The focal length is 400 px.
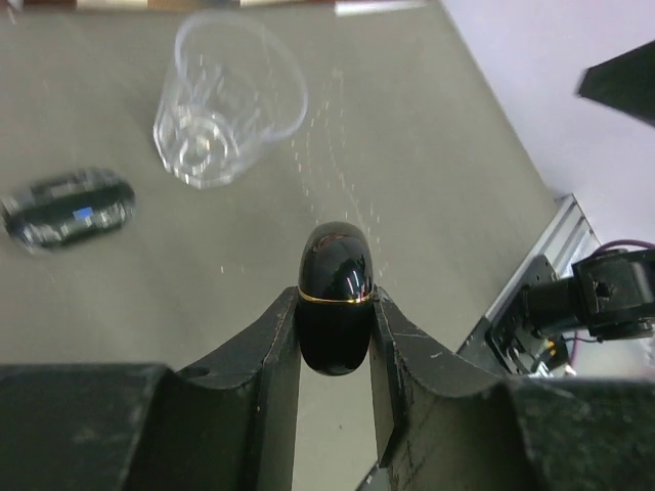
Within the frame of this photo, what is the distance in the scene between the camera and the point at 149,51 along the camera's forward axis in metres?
0.30

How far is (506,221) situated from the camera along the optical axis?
0.54 meters

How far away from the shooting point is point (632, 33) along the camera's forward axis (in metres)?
0.52

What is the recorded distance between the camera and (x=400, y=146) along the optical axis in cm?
45.2

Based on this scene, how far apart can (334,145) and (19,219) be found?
26.1 cm

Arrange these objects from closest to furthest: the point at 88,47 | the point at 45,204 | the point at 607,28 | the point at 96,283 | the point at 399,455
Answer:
the point at 399,455, the point at 45,204, the point at 96,283, the point at 88,47, the point at 607,28

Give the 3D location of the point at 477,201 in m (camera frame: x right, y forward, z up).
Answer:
(0.186, 0.513, 0.058)

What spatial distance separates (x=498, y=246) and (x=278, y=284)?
12.88 inches

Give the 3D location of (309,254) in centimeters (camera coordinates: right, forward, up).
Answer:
(-0.8, 13.1, -0.3)

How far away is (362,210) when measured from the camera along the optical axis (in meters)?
0.39

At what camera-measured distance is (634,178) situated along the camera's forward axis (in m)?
0.63

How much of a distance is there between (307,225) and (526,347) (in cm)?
30.3

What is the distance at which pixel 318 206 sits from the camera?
1.169 ft

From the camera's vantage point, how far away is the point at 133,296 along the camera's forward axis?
0.812 feet

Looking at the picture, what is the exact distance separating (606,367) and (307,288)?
0.64m

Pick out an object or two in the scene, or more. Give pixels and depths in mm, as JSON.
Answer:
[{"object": "cup", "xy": [227, 97], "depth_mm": 333}, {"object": "glossy black oval charging case", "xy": [333, 297], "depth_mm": 123}]

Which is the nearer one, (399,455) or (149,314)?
(399,455)

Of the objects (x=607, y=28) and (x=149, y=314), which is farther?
(x=607, y=28)
